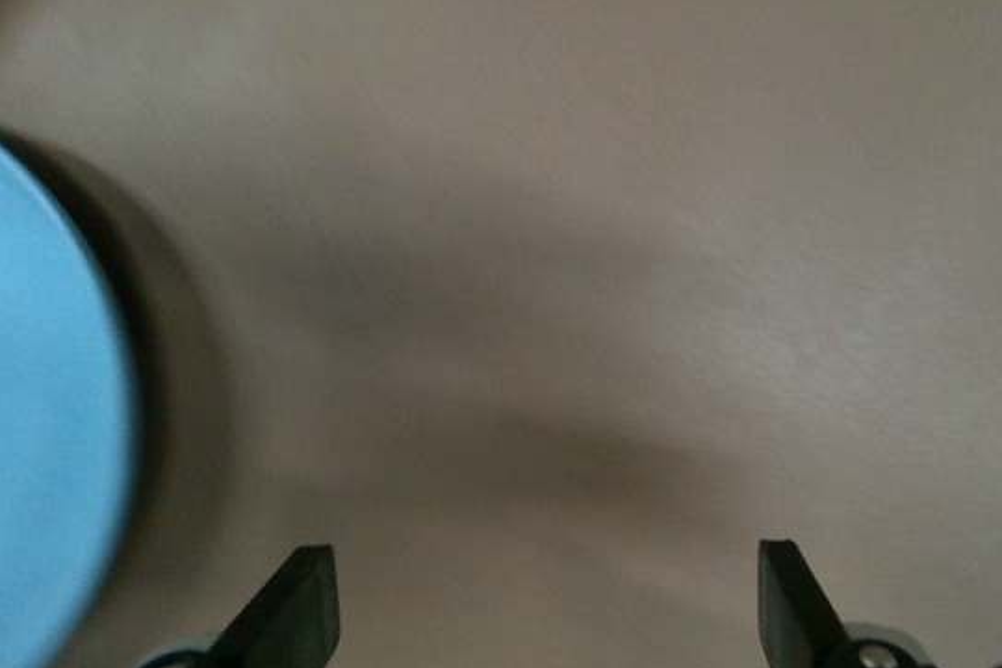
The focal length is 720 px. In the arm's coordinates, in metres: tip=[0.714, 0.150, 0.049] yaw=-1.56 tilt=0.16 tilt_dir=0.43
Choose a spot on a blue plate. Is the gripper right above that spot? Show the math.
Blue plate: at (54, 438)
Spot straight below the gripper: (570, 493)
Error right in the picture ≈ -0.161 m
Error up in the picture ≈ 0.019 m
Picture right, in the arm's axes = (cos(yaw), sin(yaw)) = (cos(-1.56), sin(-1.56)) = (0.011, -1.000)
Picture up, in the arm's axes = (-sin(yaw), cos(yaw)) = (1.000, 0.011)
Move = error right × picture right + error up × picture up = -0.161 × (0.011, -1.000) + 0.019 × (1.000, 0.011) = (0.017, 0.161) m
Goal = tip + move = (0.714, 0.150) + (0.017, 0.161) = (0.731, 0.311) m
Length of the move = √(0.017² + 0.161²) = 0.162 m
Lined up (within 0.02 m)? 0.162 ≥ 0.02, so no
